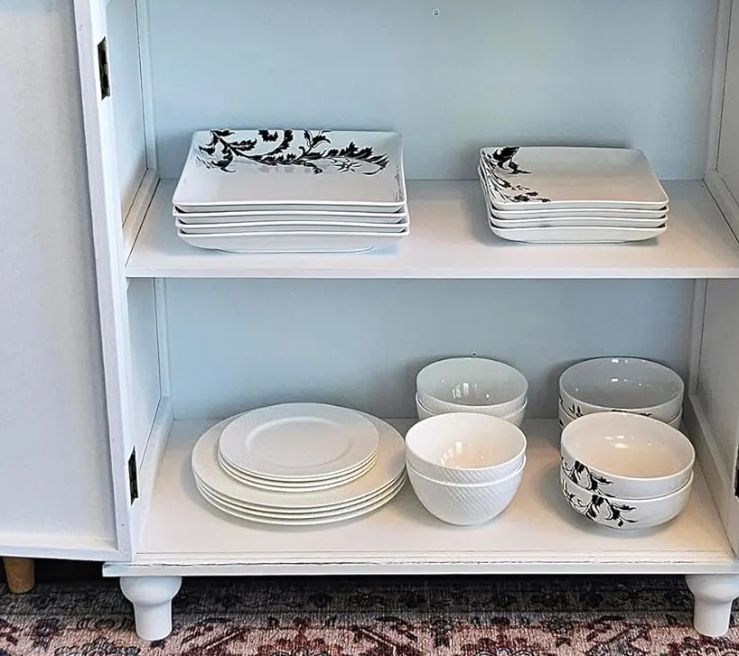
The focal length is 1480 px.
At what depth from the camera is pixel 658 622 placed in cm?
210

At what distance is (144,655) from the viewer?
2051mm

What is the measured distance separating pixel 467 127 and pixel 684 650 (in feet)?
2.67

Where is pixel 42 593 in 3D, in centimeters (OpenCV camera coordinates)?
(-48, 39, 219)

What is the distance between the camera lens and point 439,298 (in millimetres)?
2272

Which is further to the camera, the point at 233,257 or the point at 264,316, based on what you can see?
the point at 264,316

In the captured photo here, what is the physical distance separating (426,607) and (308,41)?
836 mm

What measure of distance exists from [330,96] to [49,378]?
59cm

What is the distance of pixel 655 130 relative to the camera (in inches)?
85.7

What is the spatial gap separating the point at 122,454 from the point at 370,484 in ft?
1.23

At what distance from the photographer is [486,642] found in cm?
207

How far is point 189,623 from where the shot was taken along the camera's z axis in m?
2.12

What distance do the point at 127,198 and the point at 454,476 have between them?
1.91 feet

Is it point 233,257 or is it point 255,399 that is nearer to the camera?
point 233,257

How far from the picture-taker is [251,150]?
213 centimetres

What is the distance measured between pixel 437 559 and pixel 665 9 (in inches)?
33.4

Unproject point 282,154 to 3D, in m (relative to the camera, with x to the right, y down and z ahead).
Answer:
(-0.13, -0.25, 2.13)

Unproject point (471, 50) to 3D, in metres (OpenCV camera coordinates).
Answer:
(0.15, -0.40, 2.13)

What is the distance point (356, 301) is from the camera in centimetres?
227

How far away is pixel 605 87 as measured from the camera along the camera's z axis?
2154mm
